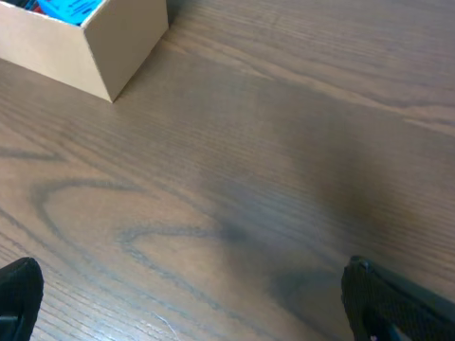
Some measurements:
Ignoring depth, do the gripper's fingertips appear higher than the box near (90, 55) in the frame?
No

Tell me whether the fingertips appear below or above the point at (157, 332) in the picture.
Above

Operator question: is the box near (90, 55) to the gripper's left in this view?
Yes

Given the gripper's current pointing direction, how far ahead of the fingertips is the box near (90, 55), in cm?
22.0 centimetres

